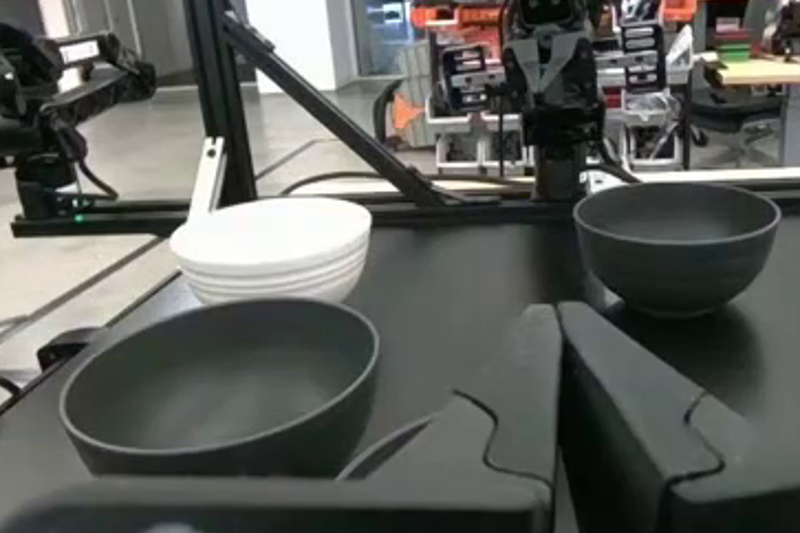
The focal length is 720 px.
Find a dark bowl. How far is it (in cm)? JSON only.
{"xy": [688, 252], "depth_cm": 47.9}
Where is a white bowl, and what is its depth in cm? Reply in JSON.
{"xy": [272, 236], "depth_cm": 58.8}
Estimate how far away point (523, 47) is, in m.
0.574
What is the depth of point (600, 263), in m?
0.525
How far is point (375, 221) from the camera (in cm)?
82.3
